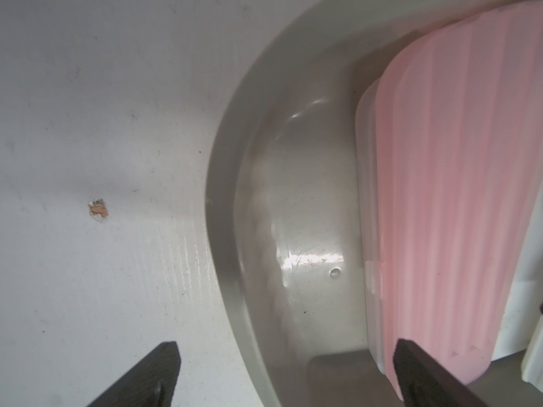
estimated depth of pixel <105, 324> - 149 mm.
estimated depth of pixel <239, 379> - 191 mm.
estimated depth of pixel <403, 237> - 122 mm.
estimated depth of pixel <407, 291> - 135 mm.
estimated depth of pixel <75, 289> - 138 mm.
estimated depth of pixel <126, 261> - 137 mm.
